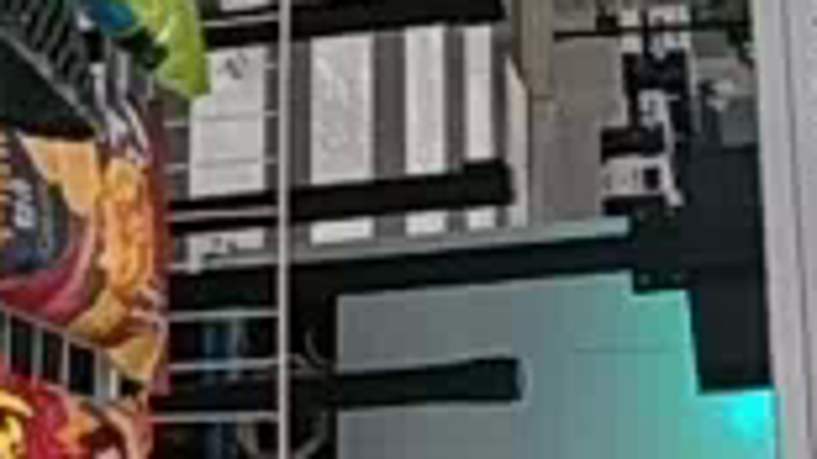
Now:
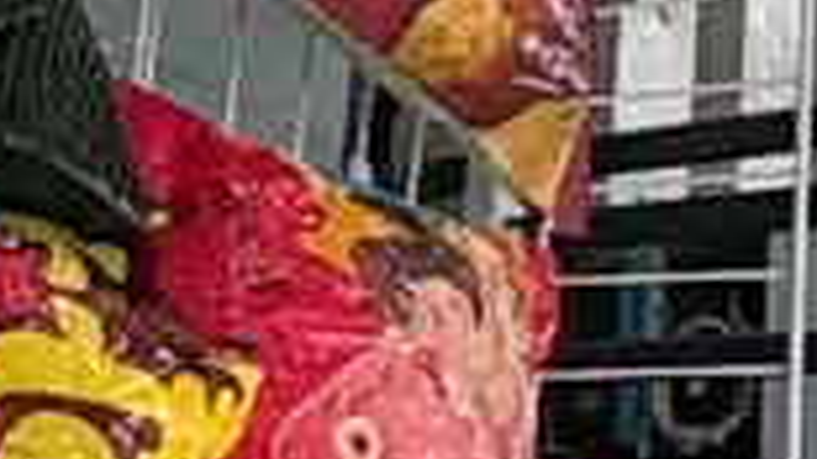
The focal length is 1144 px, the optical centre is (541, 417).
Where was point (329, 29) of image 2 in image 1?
[26, 322]
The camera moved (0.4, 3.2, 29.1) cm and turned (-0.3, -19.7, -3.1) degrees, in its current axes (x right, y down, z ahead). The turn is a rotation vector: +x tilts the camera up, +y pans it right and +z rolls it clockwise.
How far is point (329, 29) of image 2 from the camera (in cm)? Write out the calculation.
Same point in image 1: (26, 322)
Lens distortion: small
Corrected for the turn = (26, 322) rotated by (0.3, 19.7, 3.1) degrees = (455, 309)
Shift in y = 309 - 29 = 280 px
Pixels from centre = 309 - 417 = -108 px
Depth = (focal length * move down - pixels from centre * move ahead) / shift = (1144 * 3.2 - (-108) * 29.1) / 280 = (3660.8 - (-3142.8)) / 280 = 6803.6 / 280 = 24.3 cm
